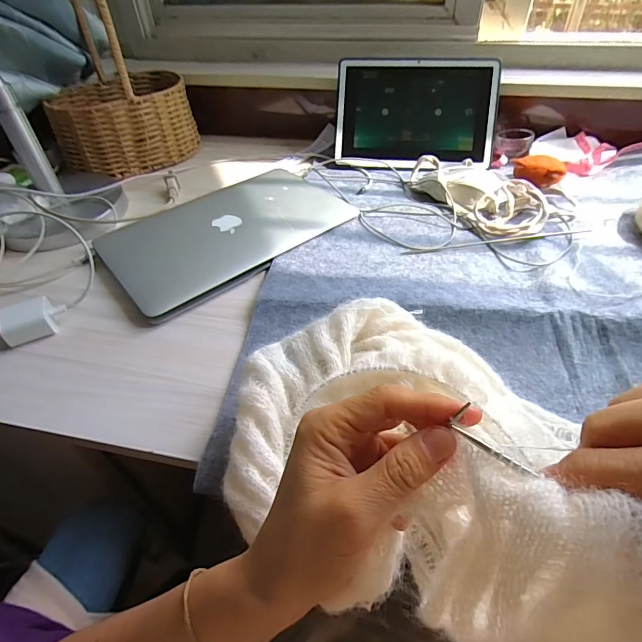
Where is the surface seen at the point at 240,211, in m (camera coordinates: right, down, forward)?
(-0.108, -0.148, 0.555)

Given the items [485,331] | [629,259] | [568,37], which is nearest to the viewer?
[485,331]

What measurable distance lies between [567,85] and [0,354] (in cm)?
83.0

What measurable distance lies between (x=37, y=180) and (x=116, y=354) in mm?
330

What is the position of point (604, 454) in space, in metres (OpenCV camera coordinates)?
(0.104, 0.049, 0.152)

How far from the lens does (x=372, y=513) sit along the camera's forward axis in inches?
6.62

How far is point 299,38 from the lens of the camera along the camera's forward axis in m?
0.725

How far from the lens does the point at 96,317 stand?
17.32 inches

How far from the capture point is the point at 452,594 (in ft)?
0.630

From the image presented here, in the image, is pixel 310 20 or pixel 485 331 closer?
pixel 485 331

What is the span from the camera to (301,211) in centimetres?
55.1

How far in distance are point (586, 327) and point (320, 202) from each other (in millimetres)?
352

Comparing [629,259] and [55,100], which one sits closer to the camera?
[629,259]

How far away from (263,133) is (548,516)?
2.864 feet

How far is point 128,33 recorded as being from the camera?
77.6 centimetres

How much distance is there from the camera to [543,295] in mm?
434

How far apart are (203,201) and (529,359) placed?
1.494 ft

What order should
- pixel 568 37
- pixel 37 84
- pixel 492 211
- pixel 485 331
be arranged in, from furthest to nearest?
pixel 568 37
pixel 37 84
pixel 492 211
pixel 485 331

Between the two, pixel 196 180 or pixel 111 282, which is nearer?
pixel 111 282

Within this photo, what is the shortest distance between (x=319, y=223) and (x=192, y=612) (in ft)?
1.422

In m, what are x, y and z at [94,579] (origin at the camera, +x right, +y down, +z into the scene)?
(-0.195, 0.222, 0.354)

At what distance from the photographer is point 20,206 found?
54.6 cm

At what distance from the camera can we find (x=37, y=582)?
35.0cm
